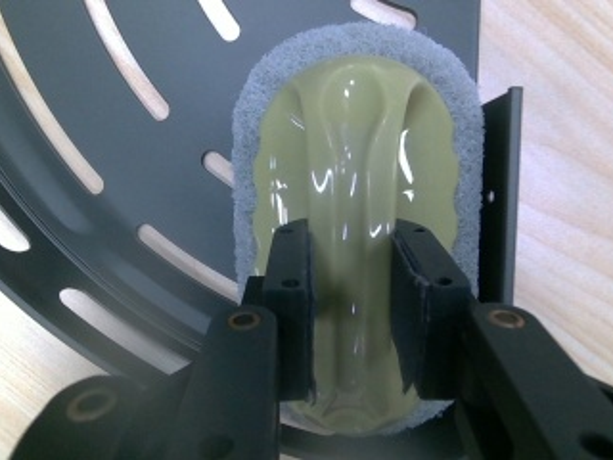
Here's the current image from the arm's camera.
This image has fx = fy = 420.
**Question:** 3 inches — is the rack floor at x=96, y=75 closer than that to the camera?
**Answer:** No.

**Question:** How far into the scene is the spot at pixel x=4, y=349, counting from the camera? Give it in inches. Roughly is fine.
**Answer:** 7 inches.

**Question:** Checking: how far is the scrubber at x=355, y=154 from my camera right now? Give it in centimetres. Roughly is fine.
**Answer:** 9 centimetres.

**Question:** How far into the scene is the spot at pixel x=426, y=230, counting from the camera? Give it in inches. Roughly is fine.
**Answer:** 4 inches.

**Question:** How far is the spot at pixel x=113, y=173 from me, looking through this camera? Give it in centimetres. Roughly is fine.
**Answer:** 17 centimetres.

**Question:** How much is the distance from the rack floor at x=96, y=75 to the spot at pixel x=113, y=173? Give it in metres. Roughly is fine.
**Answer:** 0.04 metres.

